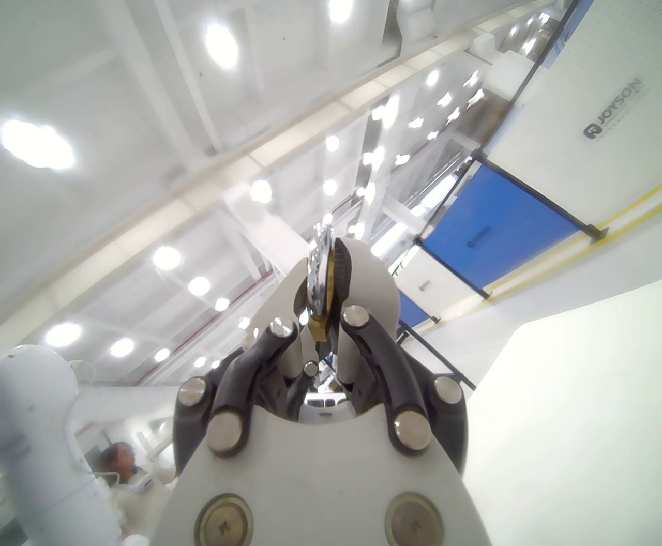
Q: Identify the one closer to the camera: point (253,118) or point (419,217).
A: Closer: point (253,118)
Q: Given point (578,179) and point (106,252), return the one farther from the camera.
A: Point (106,252) sits farther back.
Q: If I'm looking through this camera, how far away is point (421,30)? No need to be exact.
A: It's about 444 centimetres away.
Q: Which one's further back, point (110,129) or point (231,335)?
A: Farther: point (231,335)
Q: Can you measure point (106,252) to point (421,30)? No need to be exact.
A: Around 644 centimetres, point to point.
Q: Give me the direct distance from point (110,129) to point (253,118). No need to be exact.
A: Just about 185 centimetres.
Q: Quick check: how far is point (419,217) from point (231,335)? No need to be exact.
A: Roughly 585 centimetres.
